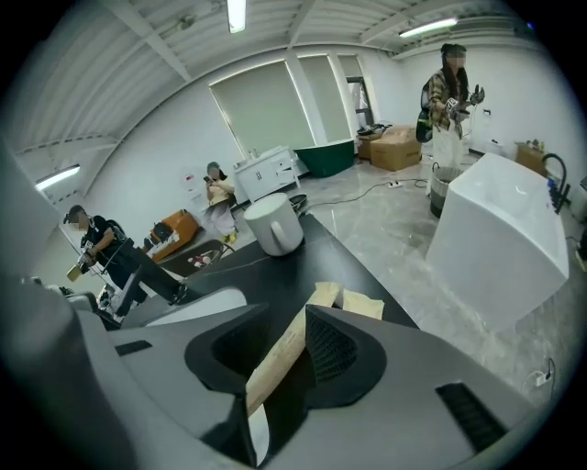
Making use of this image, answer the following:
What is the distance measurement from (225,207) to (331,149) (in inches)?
79.25

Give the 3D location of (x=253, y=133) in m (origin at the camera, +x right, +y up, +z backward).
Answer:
(-0.732, 2.012, -2.300)

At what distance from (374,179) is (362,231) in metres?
1.195

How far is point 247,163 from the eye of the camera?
2272 mm

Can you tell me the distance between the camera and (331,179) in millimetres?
2355

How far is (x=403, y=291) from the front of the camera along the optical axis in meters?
0.717

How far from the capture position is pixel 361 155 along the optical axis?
8.371ft

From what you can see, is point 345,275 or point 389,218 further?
point 389,218

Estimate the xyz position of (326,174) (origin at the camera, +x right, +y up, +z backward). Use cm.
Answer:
(69.1, 118.7, -249.8)

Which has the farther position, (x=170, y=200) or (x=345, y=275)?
(x=170, y=200)

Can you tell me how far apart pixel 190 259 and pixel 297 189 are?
2.125 meters

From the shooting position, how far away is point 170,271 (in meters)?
0.873

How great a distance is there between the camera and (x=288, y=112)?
2.240 meters

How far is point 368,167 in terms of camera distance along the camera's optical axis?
7.369 feet

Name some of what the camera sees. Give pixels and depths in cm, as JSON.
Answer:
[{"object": "paper-wrapped toothbrush", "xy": [272, 359], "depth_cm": 11.6}]

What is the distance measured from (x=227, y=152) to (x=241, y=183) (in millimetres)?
781

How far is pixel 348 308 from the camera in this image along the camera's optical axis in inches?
5.39

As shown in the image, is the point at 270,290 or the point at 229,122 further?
the point at 229,122
